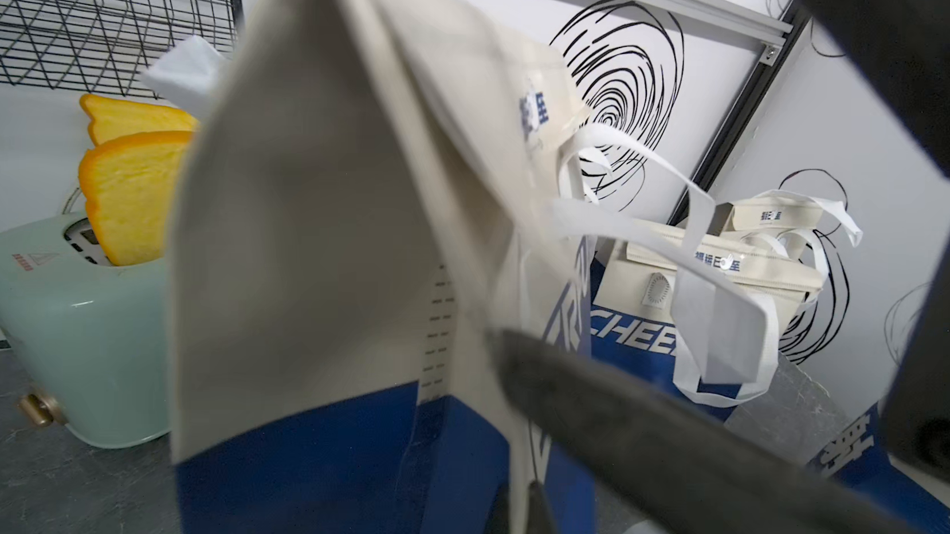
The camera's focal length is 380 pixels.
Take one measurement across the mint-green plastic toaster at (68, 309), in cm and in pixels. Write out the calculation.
Real size: about 16.7 cm
Endpoints: (67, 215), (71, 431)
Apparent size = sqrt((71 - 67)^2 + (431 - 215)^2) = 216 px
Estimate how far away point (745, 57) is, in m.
0.70
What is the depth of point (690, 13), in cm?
53.3
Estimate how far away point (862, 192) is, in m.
0.63
